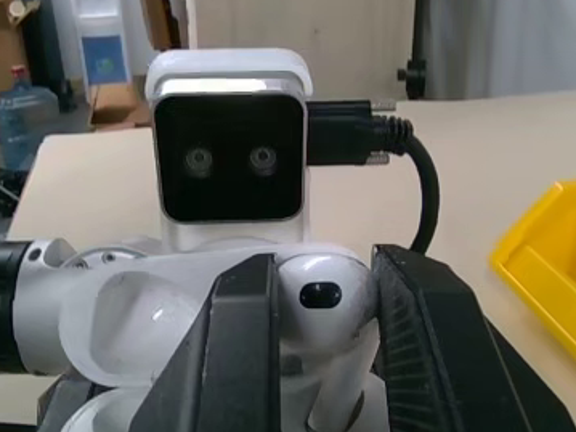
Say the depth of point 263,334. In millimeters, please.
roughly 72 mm

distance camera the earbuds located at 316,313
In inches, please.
roughly 3.8 in

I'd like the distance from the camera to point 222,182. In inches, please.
roughly 6.9 in

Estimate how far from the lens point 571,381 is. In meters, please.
roughly 0.320 m

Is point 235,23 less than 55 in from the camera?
yes

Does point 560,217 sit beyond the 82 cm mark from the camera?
no

